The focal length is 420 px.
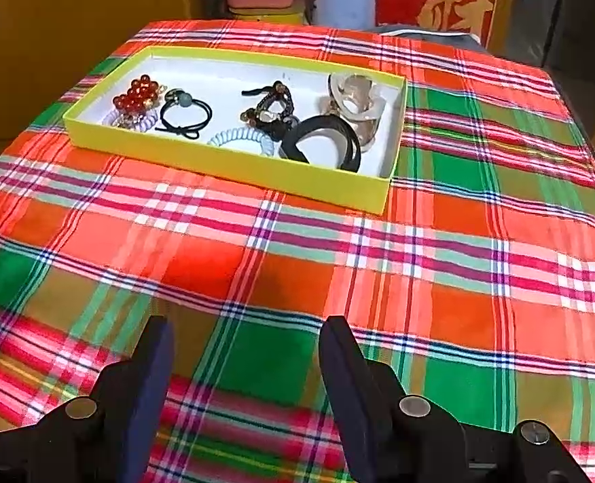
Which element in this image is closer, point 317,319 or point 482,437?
point 482,437

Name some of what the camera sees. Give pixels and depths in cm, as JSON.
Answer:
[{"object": "tray", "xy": [227, 168], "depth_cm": 29.9}]

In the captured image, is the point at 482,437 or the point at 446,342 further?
the point at 446,342

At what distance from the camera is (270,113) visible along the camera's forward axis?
34.1cm

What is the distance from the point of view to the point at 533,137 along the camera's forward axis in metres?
0.362

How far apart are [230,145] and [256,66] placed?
0.371 feet

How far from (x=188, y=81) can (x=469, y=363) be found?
36.5cm

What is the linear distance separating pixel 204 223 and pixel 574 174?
1.098 ft

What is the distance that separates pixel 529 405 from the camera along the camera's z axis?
20.1 centimetres

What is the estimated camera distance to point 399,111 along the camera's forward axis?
369 mm

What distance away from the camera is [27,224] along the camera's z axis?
0.273m

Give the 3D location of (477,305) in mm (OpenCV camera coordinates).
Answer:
(114, 41, 245)

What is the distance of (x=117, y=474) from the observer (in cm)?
6.1

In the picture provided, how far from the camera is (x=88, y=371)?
0.678 feet

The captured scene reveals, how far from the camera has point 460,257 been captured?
26.7 cm

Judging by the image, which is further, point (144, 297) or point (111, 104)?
point (111, 104)

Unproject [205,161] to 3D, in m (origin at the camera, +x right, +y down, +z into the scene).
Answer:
(-0.067, -0.059, 0.298)

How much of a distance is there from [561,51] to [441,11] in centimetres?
93.1
